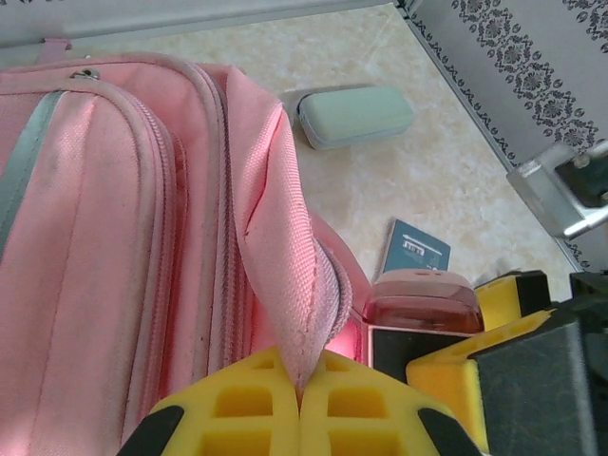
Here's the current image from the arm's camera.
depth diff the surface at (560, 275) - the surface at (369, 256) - 10.3 cm.
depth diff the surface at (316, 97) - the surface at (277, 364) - 43.5 cm.
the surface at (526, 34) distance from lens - 62.5 cm.
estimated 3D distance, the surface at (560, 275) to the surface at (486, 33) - 44.7 cm.
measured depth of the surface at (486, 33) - 67.8 cm.
